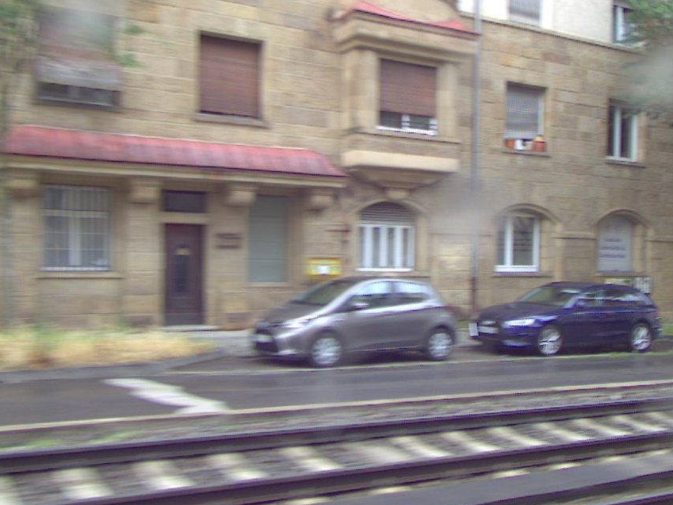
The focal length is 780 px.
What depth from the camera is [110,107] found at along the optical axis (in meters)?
15.8

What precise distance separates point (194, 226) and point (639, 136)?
14600mm

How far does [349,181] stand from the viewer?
18794 millimetres

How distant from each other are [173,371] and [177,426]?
12.2ft

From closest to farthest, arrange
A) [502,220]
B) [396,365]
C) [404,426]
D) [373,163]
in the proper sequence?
[404,426], [396,365], [373,163], [502,220]

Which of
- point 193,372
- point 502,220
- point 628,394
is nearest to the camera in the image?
point 628,394

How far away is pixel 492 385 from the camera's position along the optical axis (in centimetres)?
1074

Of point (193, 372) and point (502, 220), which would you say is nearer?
point (193, 372)

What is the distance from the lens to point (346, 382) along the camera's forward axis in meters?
10.5

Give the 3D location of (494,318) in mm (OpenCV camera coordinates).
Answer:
(3208, 1293, 15962)

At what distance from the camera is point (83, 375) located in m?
10.7

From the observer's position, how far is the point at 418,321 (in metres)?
14.2

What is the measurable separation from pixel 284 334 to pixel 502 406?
494 cm

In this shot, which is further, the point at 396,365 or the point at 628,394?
the point at 396,365

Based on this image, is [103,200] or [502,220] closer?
[103,200]

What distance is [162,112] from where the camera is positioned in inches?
642

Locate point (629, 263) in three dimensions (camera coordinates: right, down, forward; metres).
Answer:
(9.08, 0.35, 24.52)

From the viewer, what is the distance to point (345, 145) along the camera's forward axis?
1835 centimetres

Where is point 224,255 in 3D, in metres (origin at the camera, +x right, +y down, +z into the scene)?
(-2.44, 0.07, 16.96)

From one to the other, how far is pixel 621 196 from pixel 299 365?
49.1ft

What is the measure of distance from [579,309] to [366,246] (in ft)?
18.5

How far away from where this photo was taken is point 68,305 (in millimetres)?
15388

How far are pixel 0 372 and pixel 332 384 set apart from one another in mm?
4413
